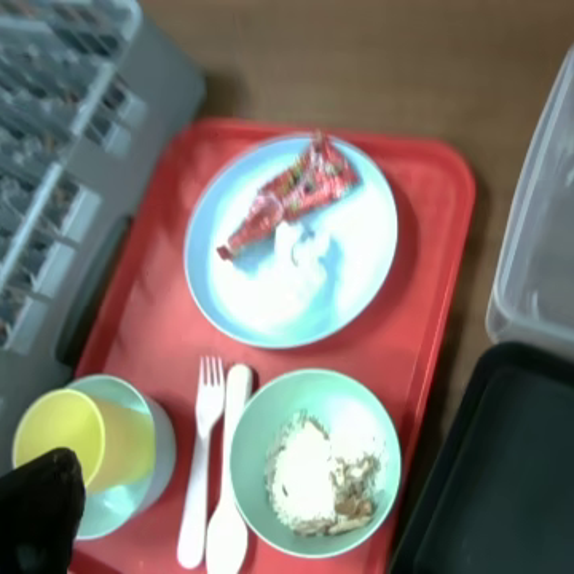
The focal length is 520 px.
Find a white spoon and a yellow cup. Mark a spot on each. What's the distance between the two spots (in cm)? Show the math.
White spoon: at (227, 526), depth ~ 38.2 cm
Yellow cup: at (74, 421), depth ~ 37.6 cm
Offset across the image ~ 13.6 cm
Depth offset = 38.2 - 37.6 = 0.6 cm
Straight-line distance = sqrt(offset across the image**2 + depth offset**2) = sqrt(13.6**2 + 0.6**2) = 13.6 cm
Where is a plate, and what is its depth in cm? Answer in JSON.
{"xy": [273, 321], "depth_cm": 42.1}
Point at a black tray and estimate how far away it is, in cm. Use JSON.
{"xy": [546, 415], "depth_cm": 34.9}
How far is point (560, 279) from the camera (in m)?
0.369
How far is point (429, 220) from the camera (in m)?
0.413
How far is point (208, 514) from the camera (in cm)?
39.5
